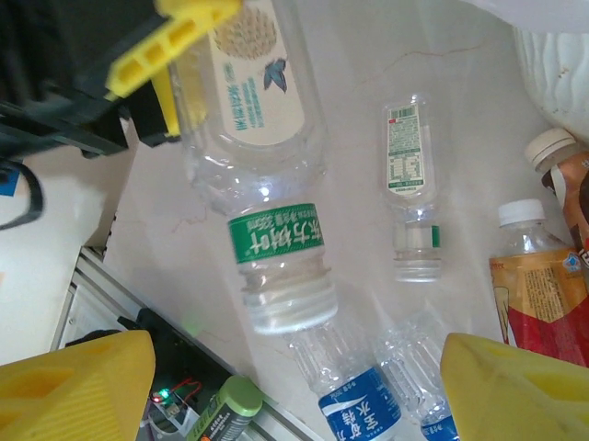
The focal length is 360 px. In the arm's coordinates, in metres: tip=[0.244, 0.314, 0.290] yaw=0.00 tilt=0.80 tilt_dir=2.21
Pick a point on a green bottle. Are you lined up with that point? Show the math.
Green bottle: pixel (236, 403)
Going straight down, the gripper lands at: (454, 296)
Error right in the picture ≈ -0.219 m
Error up in the picture ≈ -0.122 m
Picture right, in the arm's axes = (cos(yaw), sin(yaw)) = (cos(0.00), sin(0.00)) = (1.000, 0.000)
Picture up, in the arm's axes = (-sin(yaw), cos(yaw)) = (0.000, 1.000)
Move = error right × picture right + error up × picture up = -0.219 × (1.000, 0.000) + (-0.122) × (0.000, 1.000) = (-0.219, -0.122) m
Target = tip + move = (0.244, 0.314) + (-0.219, -0.122) = (0.025, 0.192) m
Length of the move = √((-0.219)² + (-0.122)²) = 0.251 m
Lined up (within 0.02 m)? 0.251 ≥ 0.02, so no
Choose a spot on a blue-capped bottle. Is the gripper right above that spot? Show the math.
Blue-capped bottle: pixel (359, 406)
Going straight down, the gripper lands at: (454, 296)
Error right in the picture ≈ -0.070 m
Error up in the picture ≈ -0.091 m
Picture right, in the arm's axes = (cos(yaw), sin(yaw)) = (cos(0.00), sin(0.00)) = (1.000, 0.000)
Picture up, in the arm's axes = (-sin(yaw), cos(yaw)) = (0.000, 1.000)
Move = error right × picture right + error up × picture up = -0.070 × (1.000, 0.000) + (-0.091) × (0.000, 1.000) = (-0.070, -0.091) m
Target = tip + move = (0.244, 0.314) + (-0.070, -0.091) = (0.174, 0.223) m
Length of the move = √((-0.070)² + (-0.091)²) = 0.115 m
Lined up (within 0.02 m)? 0.115 ≥ 0.02, so no
